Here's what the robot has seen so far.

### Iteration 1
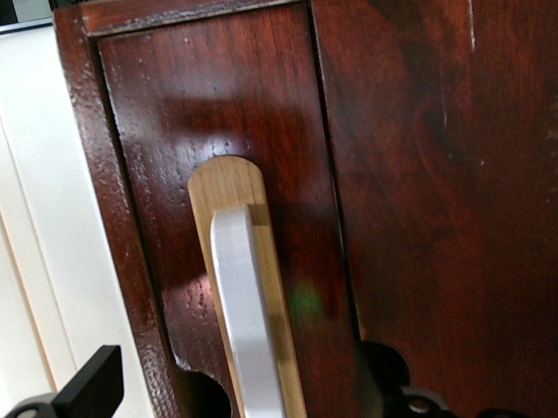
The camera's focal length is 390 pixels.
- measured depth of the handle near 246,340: 0.14 metres.

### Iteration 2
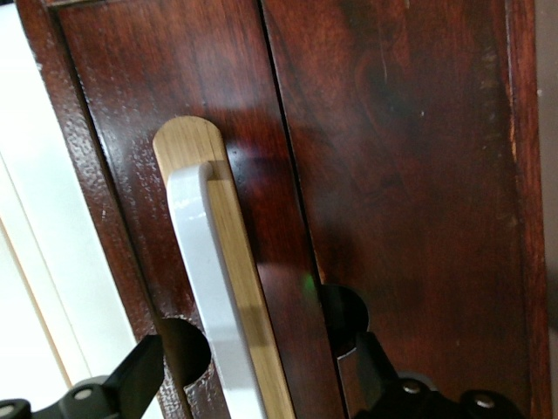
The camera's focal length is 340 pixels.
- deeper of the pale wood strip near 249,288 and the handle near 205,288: The pale wood strip.
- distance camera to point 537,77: 0.15 metres.
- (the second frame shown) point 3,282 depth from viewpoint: 0.16 metres.
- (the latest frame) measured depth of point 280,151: 0.15 metres.
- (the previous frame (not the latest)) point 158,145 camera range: 0.15 metres.
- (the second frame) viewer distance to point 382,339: 0.17 metres.
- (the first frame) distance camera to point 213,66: 0.15 metres.
